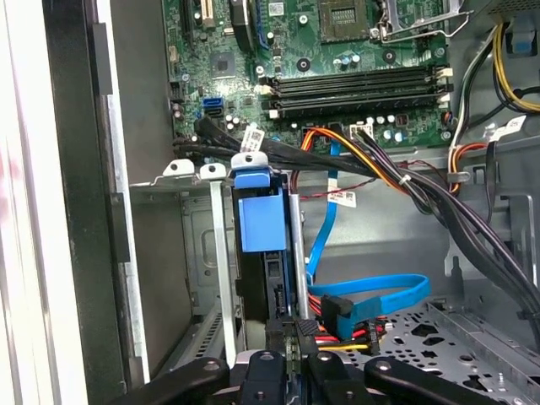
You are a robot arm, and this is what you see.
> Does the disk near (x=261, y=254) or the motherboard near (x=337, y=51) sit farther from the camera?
The farther one is the motherboard.
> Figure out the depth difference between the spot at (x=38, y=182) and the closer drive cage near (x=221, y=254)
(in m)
About 0.162m further away.
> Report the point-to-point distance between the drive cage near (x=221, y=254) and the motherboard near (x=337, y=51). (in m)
I get 0.221m.
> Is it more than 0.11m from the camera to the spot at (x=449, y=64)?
Yes.
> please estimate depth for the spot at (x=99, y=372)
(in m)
About 0.148m.
